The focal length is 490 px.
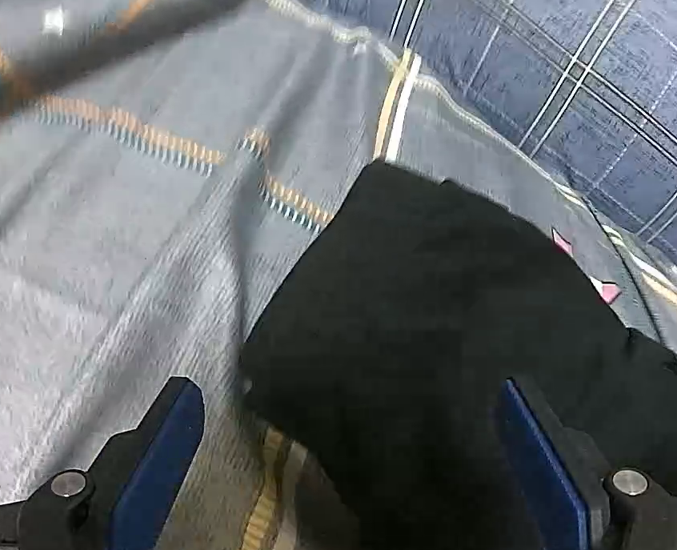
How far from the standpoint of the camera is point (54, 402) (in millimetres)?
136

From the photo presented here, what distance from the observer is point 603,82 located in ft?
1.150

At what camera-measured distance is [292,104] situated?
0.872 ft

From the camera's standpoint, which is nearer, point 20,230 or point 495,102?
point 20,230

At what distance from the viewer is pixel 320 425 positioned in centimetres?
16.3

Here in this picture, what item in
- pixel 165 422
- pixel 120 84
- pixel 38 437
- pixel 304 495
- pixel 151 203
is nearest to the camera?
pixel 165 422

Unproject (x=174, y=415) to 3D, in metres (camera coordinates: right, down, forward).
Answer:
(-0.033, 0.028, 0.093)

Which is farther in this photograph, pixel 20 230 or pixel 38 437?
pixel 20 230

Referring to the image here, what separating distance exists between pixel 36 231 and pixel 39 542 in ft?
0.479

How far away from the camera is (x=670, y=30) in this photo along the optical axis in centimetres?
31.0

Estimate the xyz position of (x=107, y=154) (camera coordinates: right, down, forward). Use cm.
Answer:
(-10.3, -5.3, 19.9)

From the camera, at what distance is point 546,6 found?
334 mm

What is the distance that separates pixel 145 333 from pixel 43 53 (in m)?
0.158

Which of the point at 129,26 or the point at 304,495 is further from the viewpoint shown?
the point at 129,26

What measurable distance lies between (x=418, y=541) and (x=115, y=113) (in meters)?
0.229

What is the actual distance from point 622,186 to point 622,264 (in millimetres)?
92

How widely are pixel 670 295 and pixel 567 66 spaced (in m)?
0.215

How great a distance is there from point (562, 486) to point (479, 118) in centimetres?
36.7

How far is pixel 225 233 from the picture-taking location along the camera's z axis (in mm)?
191

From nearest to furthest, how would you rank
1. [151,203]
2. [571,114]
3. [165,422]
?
1. [165,422]
2. [151,203]
3. [571,114]

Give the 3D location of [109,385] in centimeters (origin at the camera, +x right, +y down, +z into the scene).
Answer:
(-7.4, 3.6, 14.6)

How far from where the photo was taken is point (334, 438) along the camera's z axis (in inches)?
6.39

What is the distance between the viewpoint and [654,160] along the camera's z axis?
14.48 inches
